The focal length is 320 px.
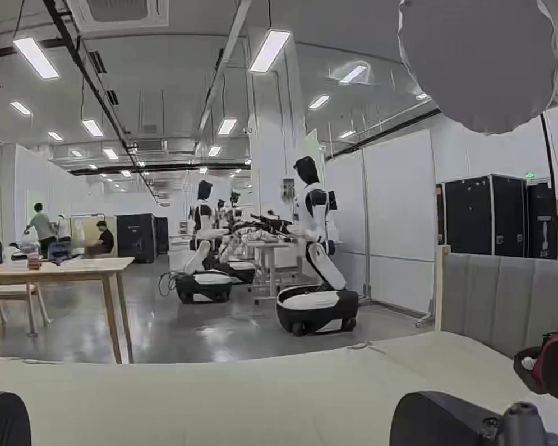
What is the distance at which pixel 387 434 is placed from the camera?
625 mm

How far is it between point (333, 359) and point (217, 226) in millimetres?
3144

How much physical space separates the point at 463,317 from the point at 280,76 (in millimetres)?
6249

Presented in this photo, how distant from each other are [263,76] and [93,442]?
22.149ft

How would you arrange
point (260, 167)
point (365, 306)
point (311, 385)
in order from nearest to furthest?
point (311, 385) → point (365, 306) → point (260, 167)

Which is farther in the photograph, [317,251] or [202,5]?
[202,5]

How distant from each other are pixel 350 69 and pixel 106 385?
335.87 inches

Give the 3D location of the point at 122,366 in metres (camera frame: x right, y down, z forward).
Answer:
(-0.548, 0.524, 0.972)

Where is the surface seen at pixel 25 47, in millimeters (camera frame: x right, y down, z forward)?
(-3025, -2326, 2728)

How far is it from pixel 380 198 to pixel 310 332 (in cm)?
166.1

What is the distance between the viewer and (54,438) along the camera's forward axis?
0.50 meters

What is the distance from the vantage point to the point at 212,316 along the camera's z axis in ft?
10.84

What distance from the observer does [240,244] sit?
16.978 ft

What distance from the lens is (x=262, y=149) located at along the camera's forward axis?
621.7cm

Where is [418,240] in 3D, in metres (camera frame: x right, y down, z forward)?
(1.365, 0.150, 2.967)

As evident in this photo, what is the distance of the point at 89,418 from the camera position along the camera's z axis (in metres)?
0.62

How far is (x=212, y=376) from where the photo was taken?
953 millimetres

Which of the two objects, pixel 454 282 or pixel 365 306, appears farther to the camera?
pixel 365 306

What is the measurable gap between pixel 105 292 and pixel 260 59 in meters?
4.01

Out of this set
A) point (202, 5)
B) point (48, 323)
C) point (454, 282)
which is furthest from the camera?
point (202, 5)

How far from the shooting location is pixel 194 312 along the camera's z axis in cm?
346.1

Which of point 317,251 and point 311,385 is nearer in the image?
point 311,385

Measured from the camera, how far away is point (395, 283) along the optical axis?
10.599 feet
